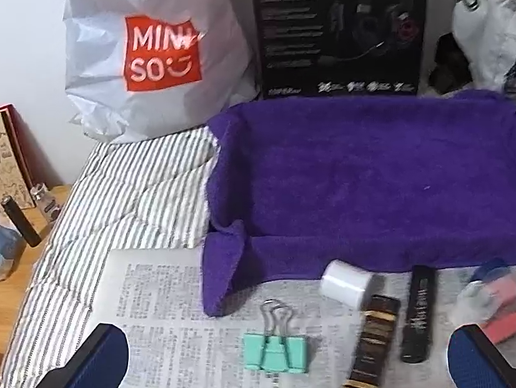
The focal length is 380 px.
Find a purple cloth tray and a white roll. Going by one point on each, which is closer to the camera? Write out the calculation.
Purple cloth tray: pixel (382, 171), depth ≈ 37.5 cm
White roll: pixel (346, 281), depth ≈ 26.7 cm
Comparison: 26.7 < 37.5
Closer: white roll
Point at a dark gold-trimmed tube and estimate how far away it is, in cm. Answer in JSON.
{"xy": [370, 344], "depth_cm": 24.9}
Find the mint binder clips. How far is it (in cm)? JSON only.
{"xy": [275, 350], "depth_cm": 25.6}
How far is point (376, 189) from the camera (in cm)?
35.7
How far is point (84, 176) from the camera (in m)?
0.422
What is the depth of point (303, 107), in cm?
41.9
